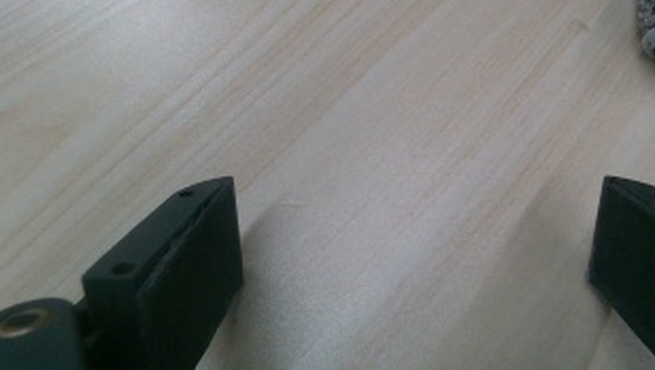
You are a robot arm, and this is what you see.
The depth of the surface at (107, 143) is 0.127 meters.
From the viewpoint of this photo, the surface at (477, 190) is 0.112 meters away.
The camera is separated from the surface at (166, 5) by 0.150 meters.
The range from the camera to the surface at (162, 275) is 0.066 meters.
